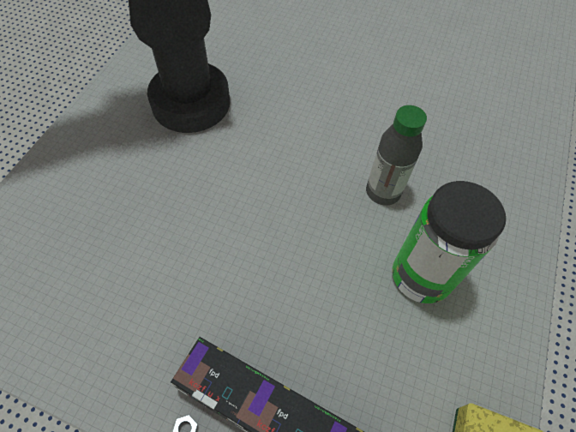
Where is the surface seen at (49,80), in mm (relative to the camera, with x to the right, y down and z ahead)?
(-898, -510, 1661)

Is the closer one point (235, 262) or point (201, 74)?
point (235, 262)

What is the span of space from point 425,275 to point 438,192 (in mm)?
87

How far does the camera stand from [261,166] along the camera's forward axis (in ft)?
1.872

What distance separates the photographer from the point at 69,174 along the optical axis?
0.558 metres

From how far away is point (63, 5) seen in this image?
6.198 ft

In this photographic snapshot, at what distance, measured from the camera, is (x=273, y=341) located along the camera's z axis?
18.04 inches

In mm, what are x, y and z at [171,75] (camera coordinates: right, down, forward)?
(-140, -170, 537)

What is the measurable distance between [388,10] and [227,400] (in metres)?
0.643

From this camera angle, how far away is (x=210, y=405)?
39.0 centimetres

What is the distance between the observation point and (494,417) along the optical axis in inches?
15.60

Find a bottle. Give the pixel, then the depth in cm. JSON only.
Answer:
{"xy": [396, 156], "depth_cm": 46.7}

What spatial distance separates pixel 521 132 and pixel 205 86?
42.4cm

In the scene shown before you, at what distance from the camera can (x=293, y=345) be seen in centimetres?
45.7

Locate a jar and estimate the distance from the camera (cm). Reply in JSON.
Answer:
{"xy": [447, 240], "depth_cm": 37.3}

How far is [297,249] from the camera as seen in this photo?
51.3 cm

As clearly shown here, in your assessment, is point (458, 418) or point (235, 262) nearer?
point (458, 418)

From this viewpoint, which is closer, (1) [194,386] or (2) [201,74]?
(1) [194,386]

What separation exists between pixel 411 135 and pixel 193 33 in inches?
9.98
